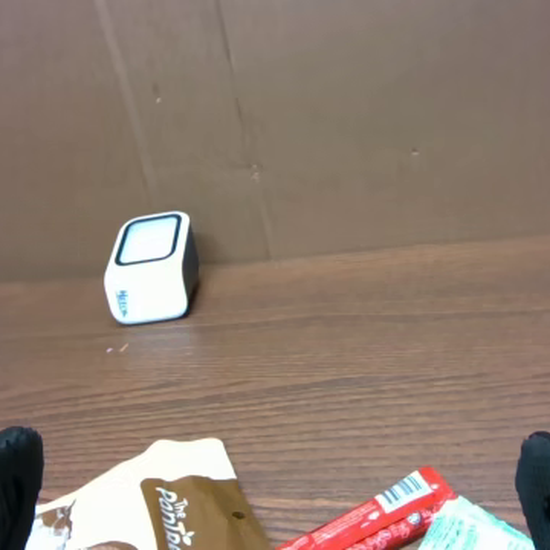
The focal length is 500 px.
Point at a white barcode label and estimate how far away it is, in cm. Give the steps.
Pixel: (411, 489)
Opposite edges: (381, 508), (424, 481)
Apparent span = √((424 - 381)² + (508 - 481)²) = 51 px
Actual span ≈ 3.1 cm
Depth = focal length × actual span / apparent span = 500 × 3.1 / 51 = 30.4 cm
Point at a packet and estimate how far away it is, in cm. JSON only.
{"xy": [167, 501], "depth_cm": 28.6}
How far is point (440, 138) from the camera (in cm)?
55.6
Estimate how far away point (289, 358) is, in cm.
45.0
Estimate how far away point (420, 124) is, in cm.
55.5
